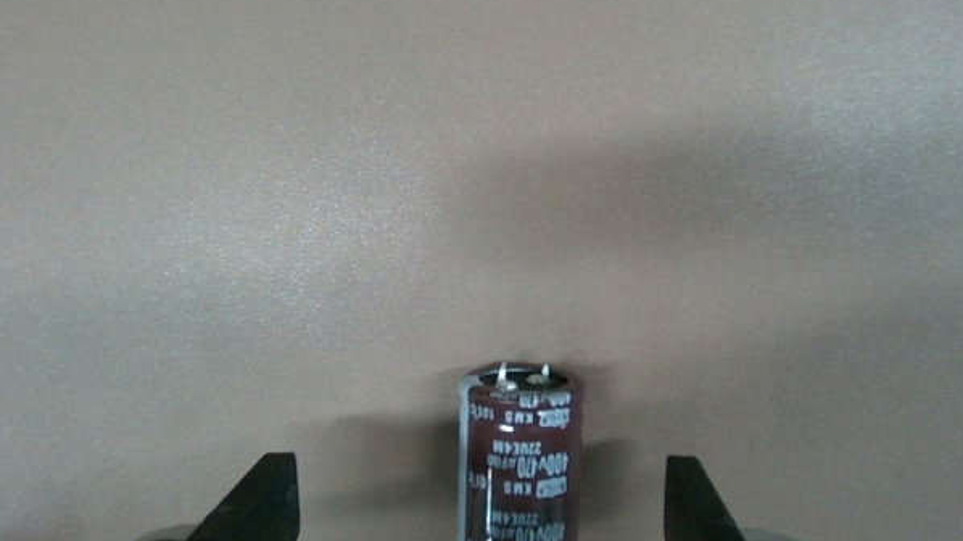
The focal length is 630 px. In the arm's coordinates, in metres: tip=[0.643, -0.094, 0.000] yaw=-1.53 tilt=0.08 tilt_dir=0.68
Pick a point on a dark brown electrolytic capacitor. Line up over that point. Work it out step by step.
Dark brown electrolytic capacitor: pixel (519, 482)
Spot straight below the gripper: (481, 489)
Error right in the picture ≈ 0.011 m
Error up in the picture ≈ 0.012 m
Picture right, in the arm's axes = (cos(yaw), sin(yaw)) = (cos(-1.53), sin(-1.53)) = (0.041, -0.999)
Picture up, in the arm's axes = (-sin(yaw), cos(yaw)) = (0.999, 0.041)
Move = error right × picture right + error up × picture up = 0.011 × (0.041, -0.999) + 0.012 × (0.999, 0.041) = (0.012, -0.010) m
New position = tip + move = (0.643, -0.094) + (0.012, -0.010) = (0.655, -0.104) m
Length of the move = √(0.012² + (-0.010)²) = 0.016 m
Lined up already (within 0.02 m)? 0.016 < 0.02, so yes
